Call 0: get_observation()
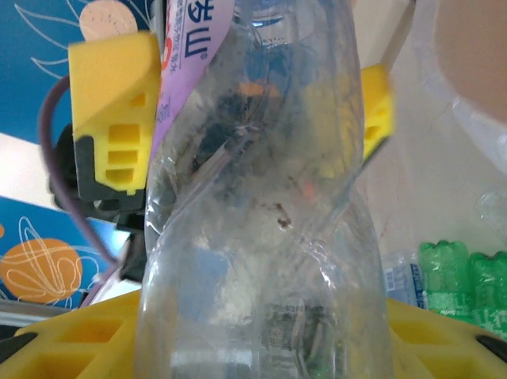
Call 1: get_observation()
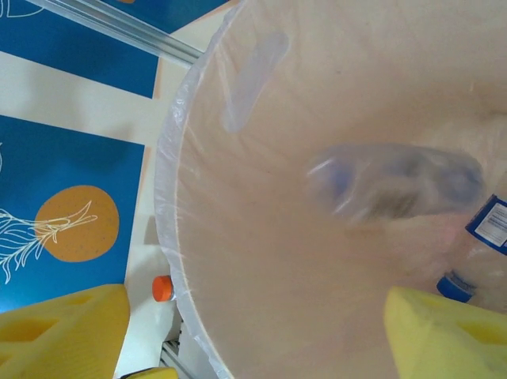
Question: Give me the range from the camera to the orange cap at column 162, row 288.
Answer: The depth is 24.6 inches.

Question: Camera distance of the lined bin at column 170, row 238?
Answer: It's 9.1 inches away.

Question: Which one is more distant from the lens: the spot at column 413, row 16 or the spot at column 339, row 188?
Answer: The spot at column 339, row 188 is the farther one.

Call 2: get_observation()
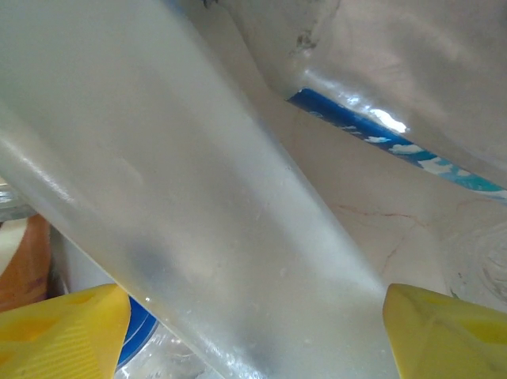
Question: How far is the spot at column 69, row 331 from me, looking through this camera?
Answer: It's roughly 2.6 inches from the lens.

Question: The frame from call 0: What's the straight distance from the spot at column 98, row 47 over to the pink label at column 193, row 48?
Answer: Best guess: 1.4 inches.

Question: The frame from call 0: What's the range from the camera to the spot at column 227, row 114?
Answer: 3.2 inches, roughly.

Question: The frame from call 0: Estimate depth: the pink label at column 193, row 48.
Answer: The camera is 3.2 inches from the pink label at column 193, row 48.

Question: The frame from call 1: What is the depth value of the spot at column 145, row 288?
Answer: Roughly 29.6 inches from the viewpoint.

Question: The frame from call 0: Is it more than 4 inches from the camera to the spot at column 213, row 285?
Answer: no

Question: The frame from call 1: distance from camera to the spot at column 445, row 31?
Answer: Its depth is about 8.6 inches.

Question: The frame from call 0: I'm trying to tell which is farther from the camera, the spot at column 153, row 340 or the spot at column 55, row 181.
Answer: That would be the spot at column 55, row 181.

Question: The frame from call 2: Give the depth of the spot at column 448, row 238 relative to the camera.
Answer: It's 5.7 inches away.

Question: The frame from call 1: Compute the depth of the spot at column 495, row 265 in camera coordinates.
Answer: Somewhere near 12.1 inches.

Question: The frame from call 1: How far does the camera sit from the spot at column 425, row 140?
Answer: 14.0 inches, roughly.

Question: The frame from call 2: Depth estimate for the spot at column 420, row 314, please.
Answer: Around 3.0 inches.

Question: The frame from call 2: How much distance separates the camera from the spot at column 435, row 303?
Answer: It's roughly 3.1 inches from the lens.

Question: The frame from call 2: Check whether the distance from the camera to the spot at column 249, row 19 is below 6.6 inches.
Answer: yes

